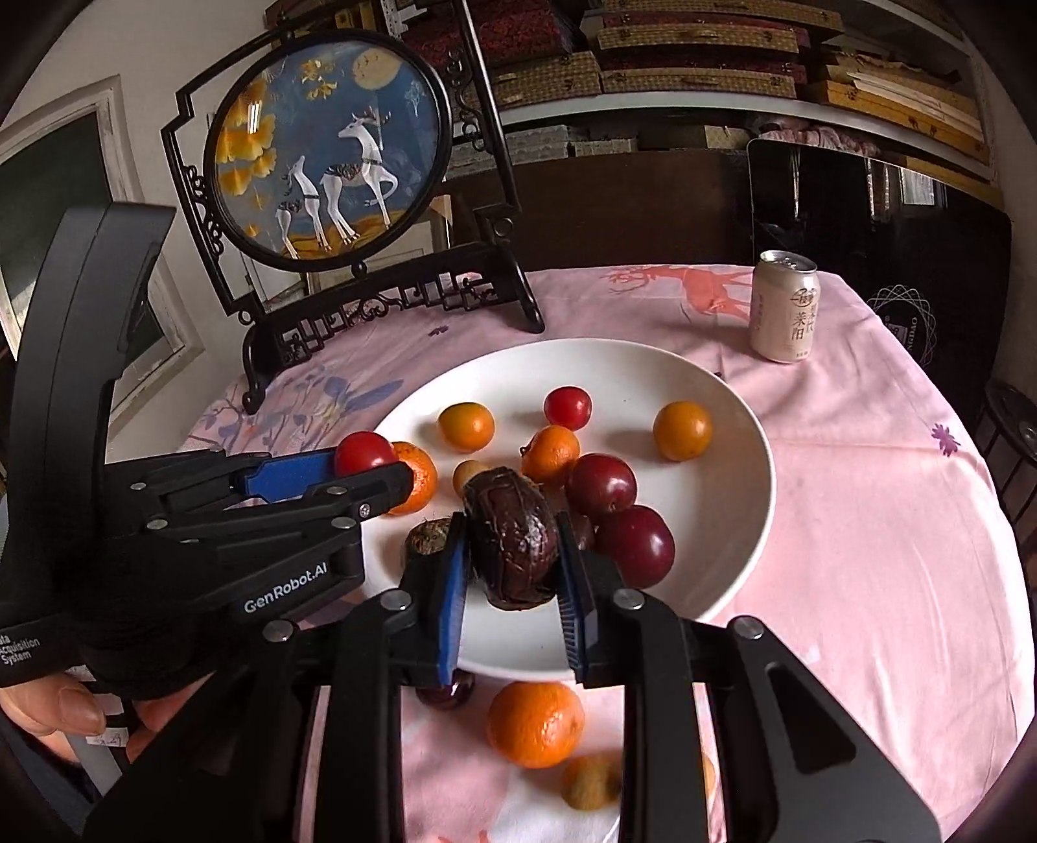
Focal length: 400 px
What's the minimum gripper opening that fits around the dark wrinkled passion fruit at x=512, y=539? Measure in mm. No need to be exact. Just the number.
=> 24
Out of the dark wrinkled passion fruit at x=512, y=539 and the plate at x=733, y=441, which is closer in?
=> dark wrinkled passion fruit
